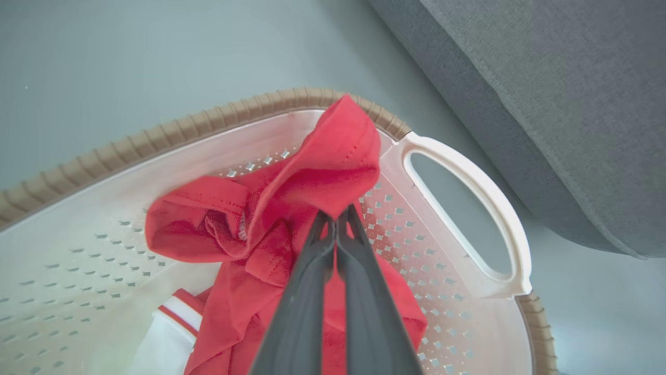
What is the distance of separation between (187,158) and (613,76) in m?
0.309

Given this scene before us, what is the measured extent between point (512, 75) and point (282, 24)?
29.4 cm

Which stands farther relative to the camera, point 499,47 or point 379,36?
point 379,36

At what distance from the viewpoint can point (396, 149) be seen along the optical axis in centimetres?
16.4

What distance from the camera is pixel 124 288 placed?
0.194 m

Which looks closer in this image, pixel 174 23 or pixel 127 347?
pixel 127 347

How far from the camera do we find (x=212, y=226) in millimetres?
169

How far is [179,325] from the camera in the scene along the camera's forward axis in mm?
195

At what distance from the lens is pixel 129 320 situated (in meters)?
0.204

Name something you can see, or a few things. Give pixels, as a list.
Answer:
- clothing (333, 166)

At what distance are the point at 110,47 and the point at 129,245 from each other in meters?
0.242

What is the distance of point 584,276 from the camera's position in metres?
0.414

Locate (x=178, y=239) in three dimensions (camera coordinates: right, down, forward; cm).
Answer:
(-11.0, 2.9, 17.5)

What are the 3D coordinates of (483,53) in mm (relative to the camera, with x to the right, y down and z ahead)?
(146, -142, 243)

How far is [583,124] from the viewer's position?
0.211 m

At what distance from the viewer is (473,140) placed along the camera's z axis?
0.338 meters

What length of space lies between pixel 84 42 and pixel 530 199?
0.518 m

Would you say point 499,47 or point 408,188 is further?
point 499,47
